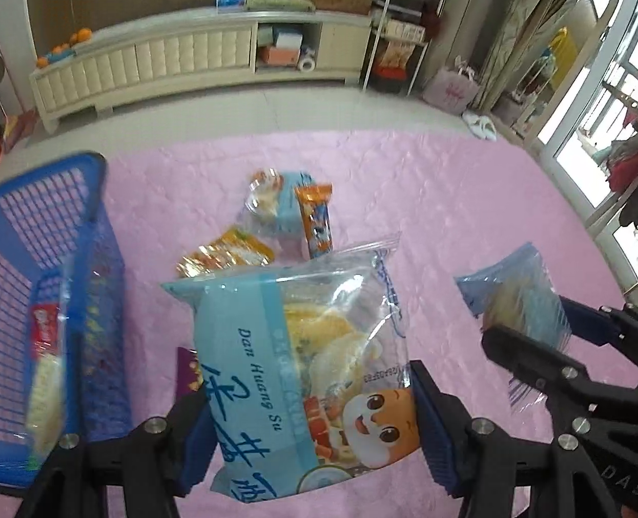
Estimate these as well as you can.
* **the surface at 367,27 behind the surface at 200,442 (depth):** 47 inches
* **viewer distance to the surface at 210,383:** 3 inches
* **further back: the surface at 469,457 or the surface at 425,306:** The surface at 425,306
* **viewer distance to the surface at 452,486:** 2 inches
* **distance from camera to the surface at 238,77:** 52 inches
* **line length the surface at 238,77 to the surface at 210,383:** 62 inches
